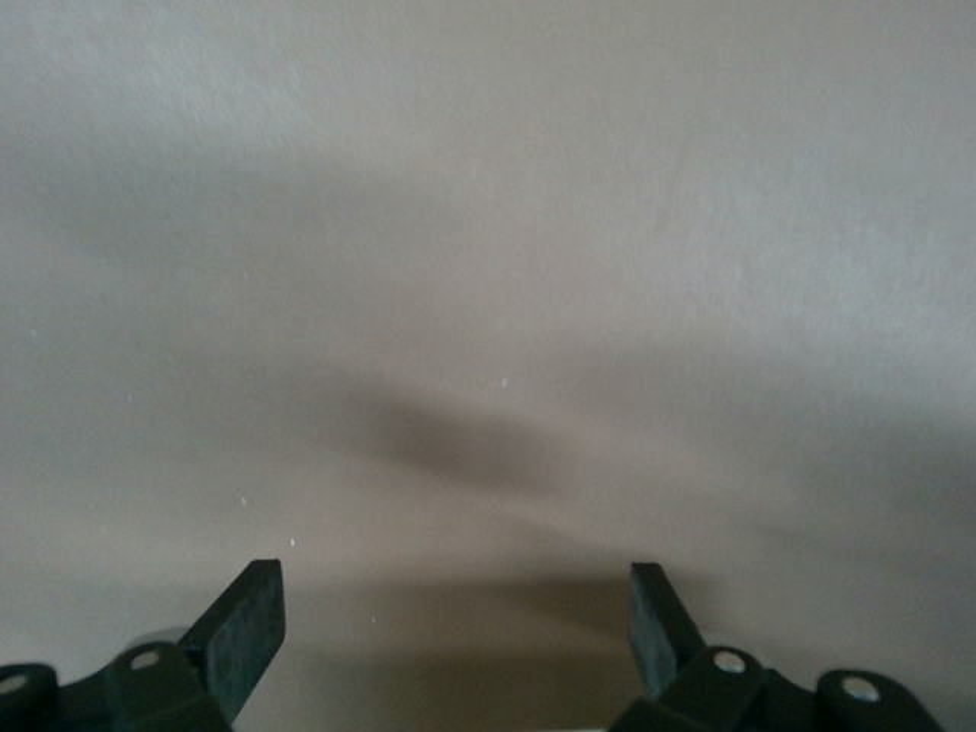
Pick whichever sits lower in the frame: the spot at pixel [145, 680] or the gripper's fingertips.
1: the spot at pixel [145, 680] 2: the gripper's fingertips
1
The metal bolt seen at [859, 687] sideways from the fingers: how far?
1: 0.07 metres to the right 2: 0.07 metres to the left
1
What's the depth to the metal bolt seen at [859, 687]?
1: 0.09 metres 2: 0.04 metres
1
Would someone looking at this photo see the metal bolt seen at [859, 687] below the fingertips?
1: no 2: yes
2
